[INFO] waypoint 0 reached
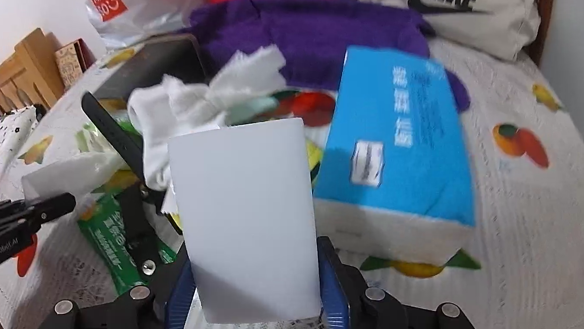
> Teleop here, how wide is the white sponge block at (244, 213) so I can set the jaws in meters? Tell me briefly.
0.049 m
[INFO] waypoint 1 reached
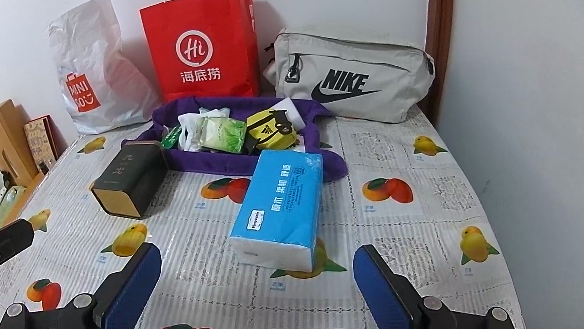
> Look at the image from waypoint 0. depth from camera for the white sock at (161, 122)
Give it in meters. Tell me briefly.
Depth: 0.177 m.
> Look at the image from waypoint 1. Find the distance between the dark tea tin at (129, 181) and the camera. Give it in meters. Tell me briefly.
Maybe 0.353 m.
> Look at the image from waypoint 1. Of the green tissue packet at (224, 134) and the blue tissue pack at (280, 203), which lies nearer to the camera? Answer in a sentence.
That's the blue tissue pack.
